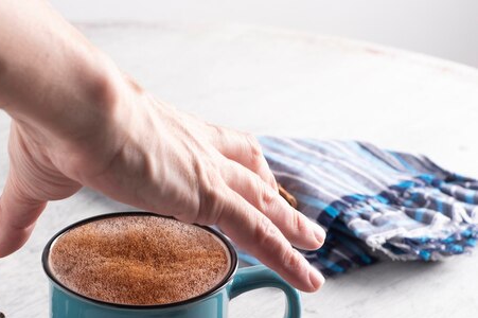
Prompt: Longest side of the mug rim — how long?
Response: 3.3 in

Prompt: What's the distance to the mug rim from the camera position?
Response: 21.4 in

